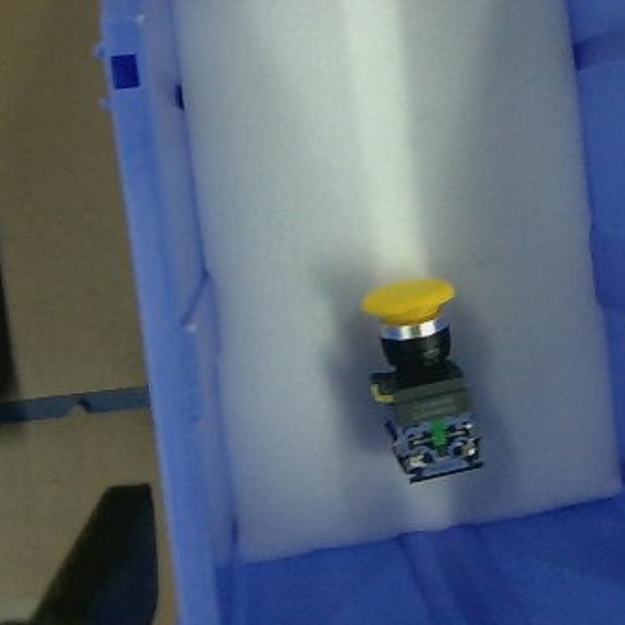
**Question:** From the tips of the fingers, how far forward along the approach axis is the yellow button?
**Answer:** Something like 198 millimeters.

